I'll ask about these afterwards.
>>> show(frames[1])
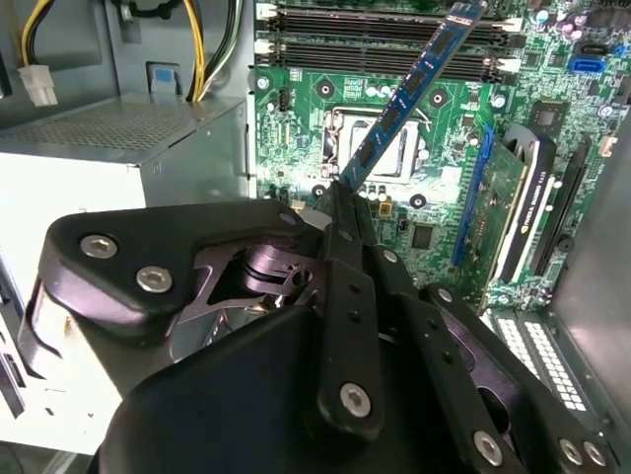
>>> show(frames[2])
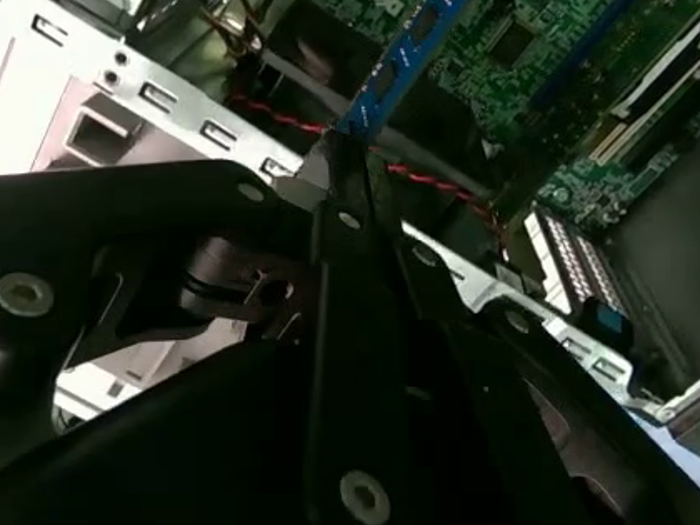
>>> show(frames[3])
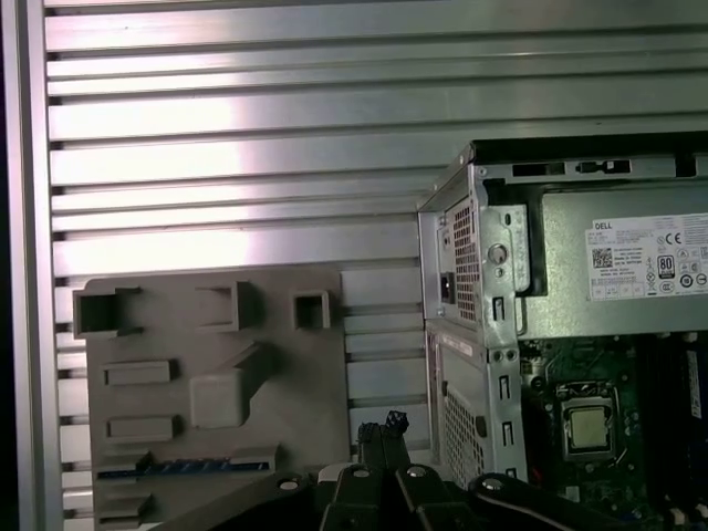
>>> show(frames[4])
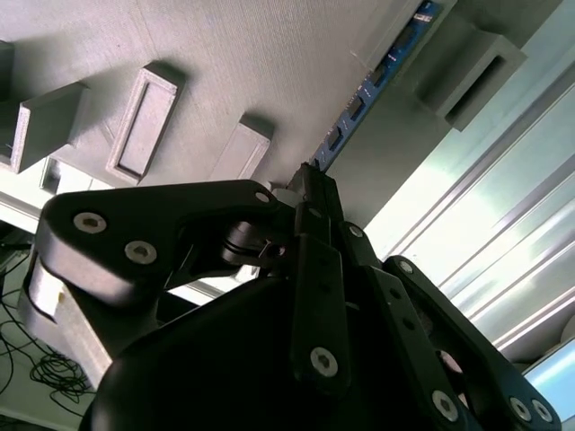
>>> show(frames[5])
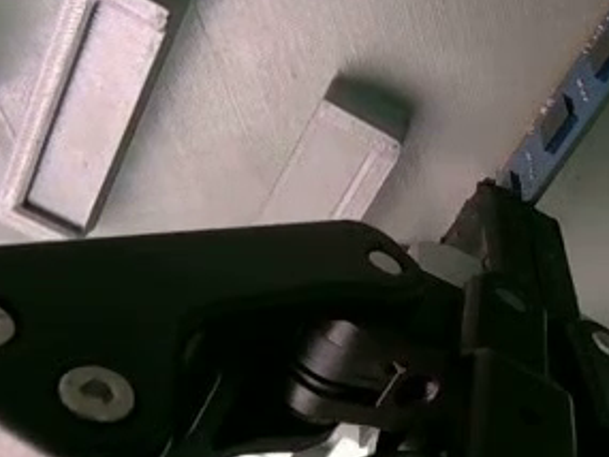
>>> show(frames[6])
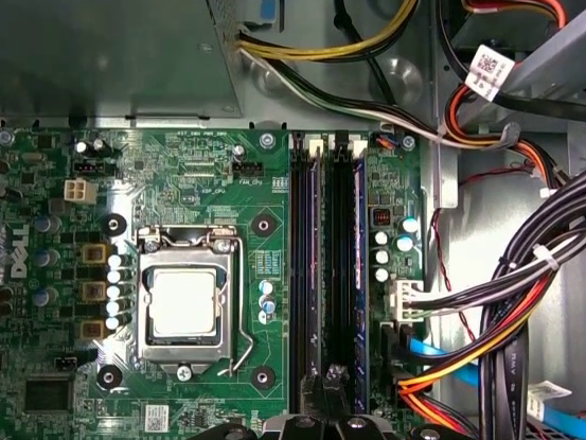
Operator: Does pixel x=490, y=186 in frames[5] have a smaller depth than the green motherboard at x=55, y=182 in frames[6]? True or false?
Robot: True.
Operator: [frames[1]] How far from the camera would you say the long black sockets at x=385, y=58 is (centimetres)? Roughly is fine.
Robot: 25 centimetres.
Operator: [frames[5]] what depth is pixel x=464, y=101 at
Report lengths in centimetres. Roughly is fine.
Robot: 17 centimetres.
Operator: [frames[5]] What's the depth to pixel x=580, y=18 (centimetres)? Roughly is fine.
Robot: 15 centimetres.
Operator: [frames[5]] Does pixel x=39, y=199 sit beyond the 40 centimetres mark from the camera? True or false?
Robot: False.
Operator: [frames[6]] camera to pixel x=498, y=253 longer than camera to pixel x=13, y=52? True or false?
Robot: True.
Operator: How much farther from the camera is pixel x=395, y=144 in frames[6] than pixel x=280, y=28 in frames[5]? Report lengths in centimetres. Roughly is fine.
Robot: 4 centimetres.
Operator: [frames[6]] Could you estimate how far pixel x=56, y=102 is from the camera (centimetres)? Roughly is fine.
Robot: 21 centimetres.
